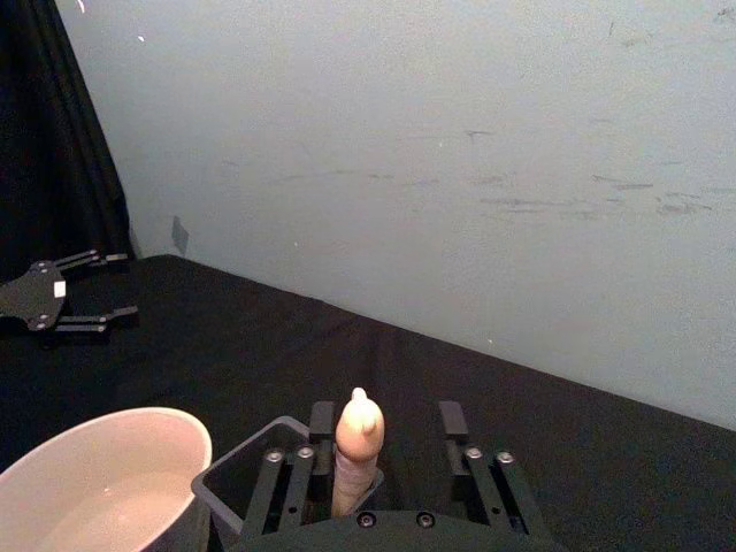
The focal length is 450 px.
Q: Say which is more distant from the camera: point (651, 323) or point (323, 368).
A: point (323, 368)
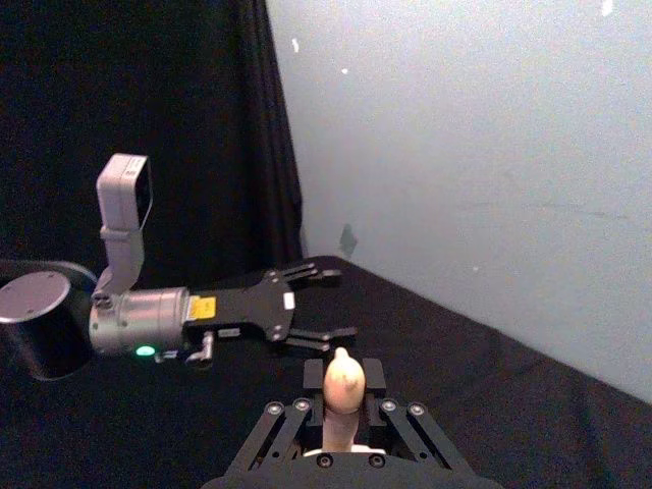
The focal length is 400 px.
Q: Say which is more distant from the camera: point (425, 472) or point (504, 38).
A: point (504, 38)
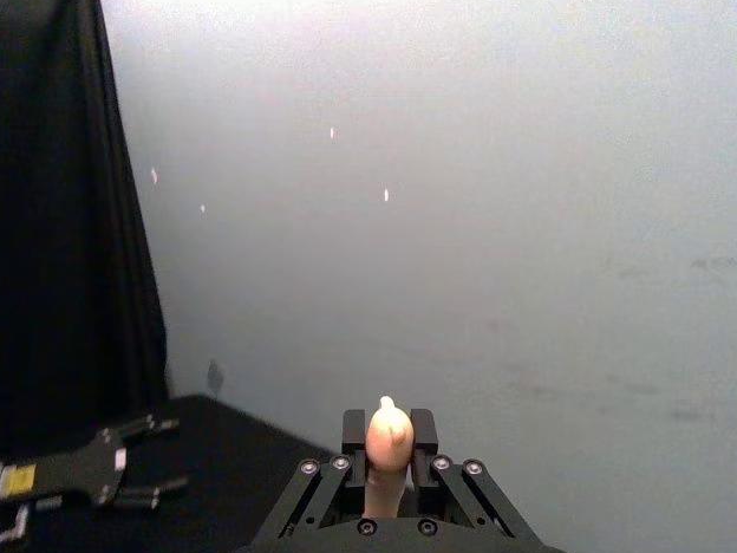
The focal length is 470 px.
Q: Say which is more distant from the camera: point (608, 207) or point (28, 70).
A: point (28, 70)
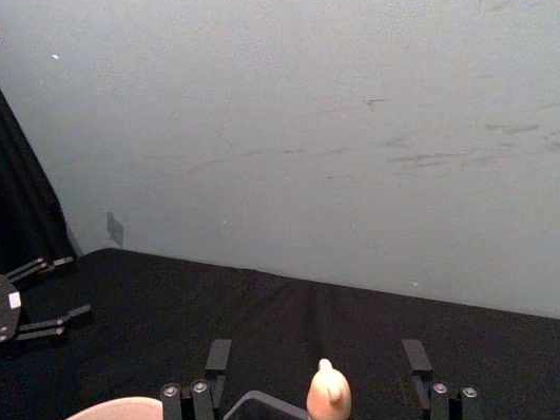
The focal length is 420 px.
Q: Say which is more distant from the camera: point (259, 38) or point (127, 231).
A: point (127, 231)
